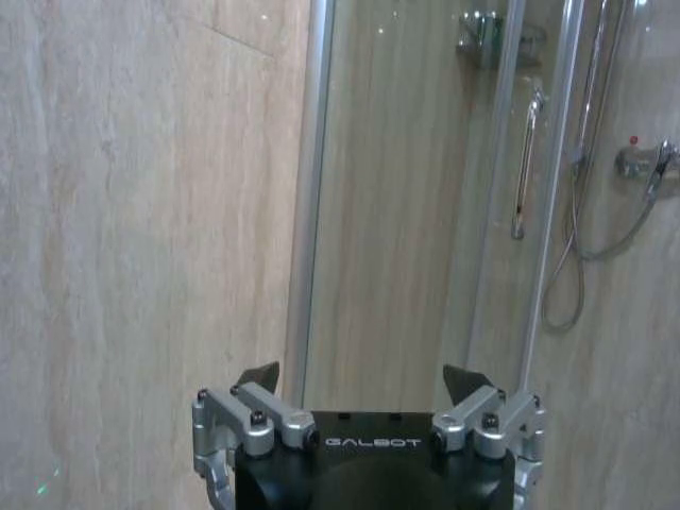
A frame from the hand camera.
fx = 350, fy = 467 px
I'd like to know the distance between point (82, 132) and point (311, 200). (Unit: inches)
About 14.4 inches.
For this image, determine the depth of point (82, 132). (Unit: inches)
About 17.1 inches.
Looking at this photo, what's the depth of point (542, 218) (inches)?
About 19.1 inches.
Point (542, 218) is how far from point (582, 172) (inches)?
About 29.1 inches.
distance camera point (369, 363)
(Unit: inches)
About 24.8 inches.
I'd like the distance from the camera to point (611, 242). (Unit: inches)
About 40.1 inches.
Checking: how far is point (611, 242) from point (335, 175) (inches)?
About 34.4 inches.
